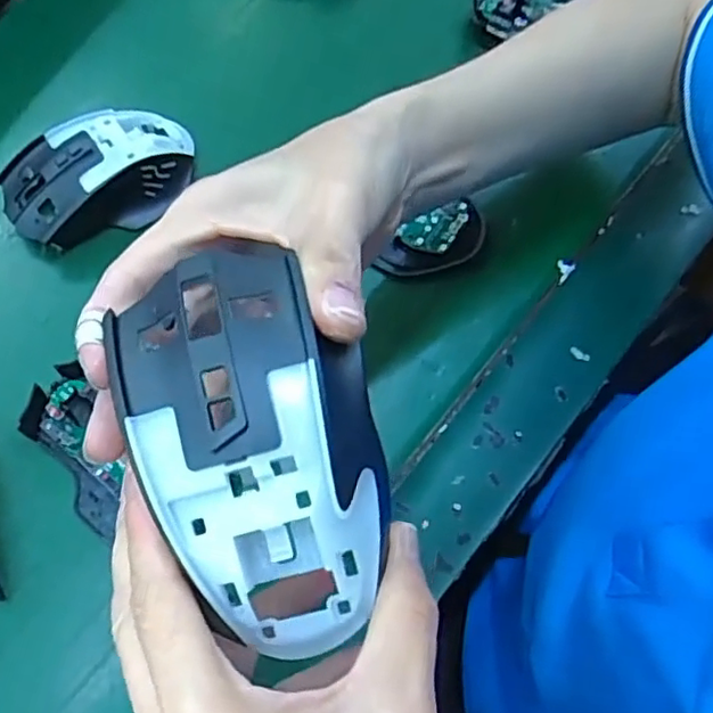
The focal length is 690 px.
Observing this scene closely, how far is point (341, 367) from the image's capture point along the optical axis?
19.1cm

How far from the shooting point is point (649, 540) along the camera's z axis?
0.288 metres

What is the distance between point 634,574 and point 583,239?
0.219 m

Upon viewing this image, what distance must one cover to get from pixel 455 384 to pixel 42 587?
0.241 meters

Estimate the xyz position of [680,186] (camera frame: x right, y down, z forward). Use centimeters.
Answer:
(18.7, -9.6, 45.7)

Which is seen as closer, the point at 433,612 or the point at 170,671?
the point at 170,671

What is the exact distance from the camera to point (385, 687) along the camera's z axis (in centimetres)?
17.3

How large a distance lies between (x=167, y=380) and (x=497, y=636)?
34.3 cm

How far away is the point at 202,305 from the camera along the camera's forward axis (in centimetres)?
20.4

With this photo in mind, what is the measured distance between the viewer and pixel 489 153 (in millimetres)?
312

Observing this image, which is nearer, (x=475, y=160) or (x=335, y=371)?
(x=335, y=371)

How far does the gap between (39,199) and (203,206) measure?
20.5 cm

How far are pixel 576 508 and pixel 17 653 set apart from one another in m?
0.273

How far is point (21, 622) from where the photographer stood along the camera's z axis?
0.981ft

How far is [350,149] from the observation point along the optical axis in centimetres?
23.6

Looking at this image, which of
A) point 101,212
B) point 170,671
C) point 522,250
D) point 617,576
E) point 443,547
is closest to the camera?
point 170,671

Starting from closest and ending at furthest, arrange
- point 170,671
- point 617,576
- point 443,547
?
point 170,671, point 617,576, point 443,547

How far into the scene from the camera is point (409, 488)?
1.169 feet

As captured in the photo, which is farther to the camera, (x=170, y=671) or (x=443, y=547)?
(x=443, y=547)

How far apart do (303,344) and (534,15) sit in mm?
388

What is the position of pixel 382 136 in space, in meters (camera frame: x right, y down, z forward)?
(0.007, -0.074, 0.253)

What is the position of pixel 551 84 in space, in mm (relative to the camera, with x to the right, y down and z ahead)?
(82, -116, 336)

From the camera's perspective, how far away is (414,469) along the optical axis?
36.3cm
